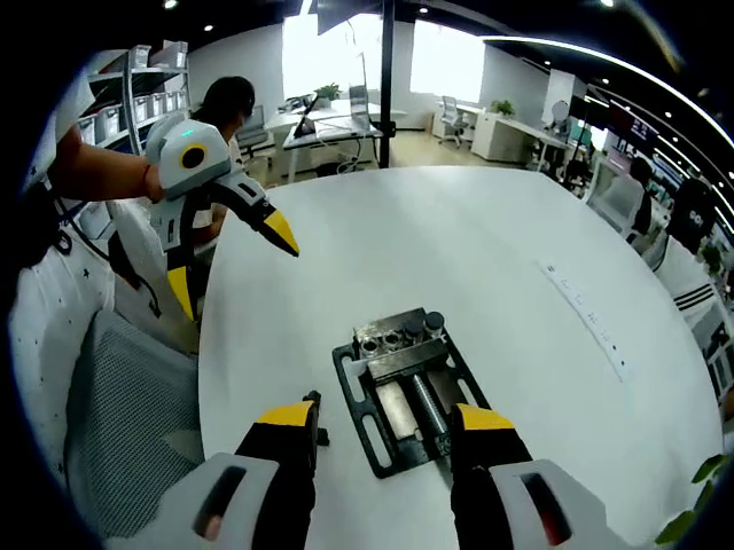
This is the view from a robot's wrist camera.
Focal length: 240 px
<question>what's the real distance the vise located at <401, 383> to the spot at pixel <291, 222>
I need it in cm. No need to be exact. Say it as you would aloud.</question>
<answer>thirty-seven centimetres</answer>
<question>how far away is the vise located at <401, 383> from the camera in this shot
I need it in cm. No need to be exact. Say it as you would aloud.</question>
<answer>twenty-three centimetres</answer>
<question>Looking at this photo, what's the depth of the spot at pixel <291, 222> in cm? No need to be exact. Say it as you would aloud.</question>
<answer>forty-five centimetres</answer>
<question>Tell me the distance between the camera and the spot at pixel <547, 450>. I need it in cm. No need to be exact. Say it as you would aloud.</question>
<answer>eighteen centimetres</answer>
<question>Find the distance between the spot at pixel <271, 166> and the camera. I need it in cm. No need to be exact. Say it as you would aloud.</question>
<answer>two hundred sixty-eight centimetres</answer>
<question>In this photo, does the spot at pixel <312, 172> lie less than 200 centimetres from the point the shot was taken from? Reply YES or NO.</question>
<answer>NO</answer>
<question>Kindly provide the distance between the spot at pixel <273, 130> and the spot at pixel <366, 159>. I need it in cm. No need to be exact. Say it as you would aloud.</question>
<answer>one hundred eighteen centimetres</answer>
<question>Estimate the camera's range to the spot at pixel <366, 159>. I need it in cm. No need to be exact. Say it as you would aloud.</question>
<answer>two hundred forty-nine centimetres</answer>
